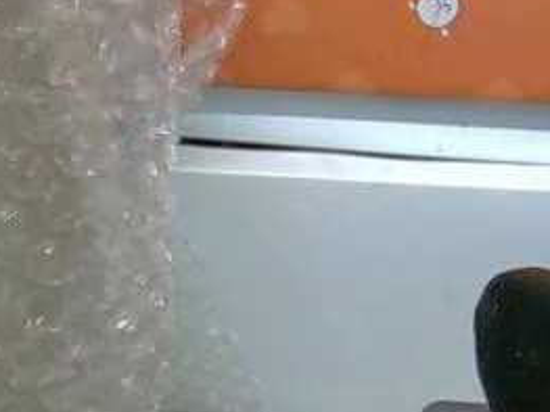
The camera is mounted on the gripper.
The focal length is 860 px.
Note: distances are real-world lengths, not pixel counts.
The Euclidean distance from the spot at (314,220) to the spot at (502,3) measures 4.6 inches.
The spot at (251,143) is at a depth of 15.9 inches.
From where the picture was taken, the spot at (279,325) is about 16.1 inches away.
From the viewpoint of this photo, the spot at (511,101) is 15.0 inches away.
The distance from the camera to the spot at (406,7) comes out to 14.3 inches.
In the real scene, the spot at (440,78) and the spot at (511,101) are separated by 1.3 inches, point to point.
